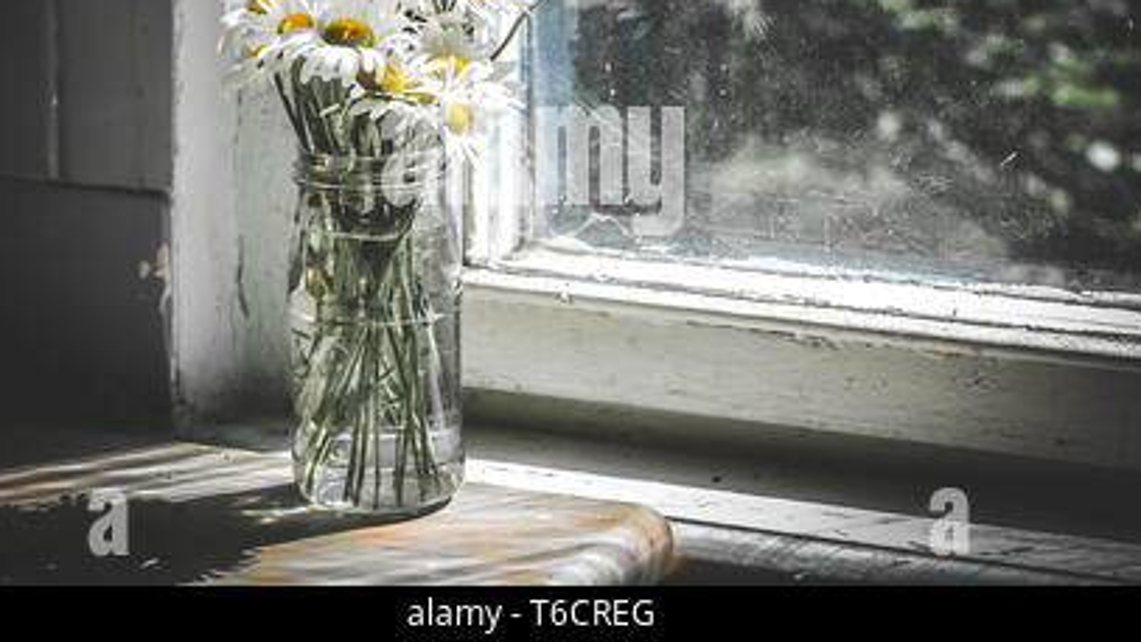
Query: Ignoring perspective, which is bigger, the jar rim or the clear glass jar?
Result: the clear glass jar
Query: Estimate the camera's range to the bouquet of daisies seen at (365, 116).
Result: 4.1 feet
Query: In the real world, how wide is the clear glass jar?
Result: 0.3 feet
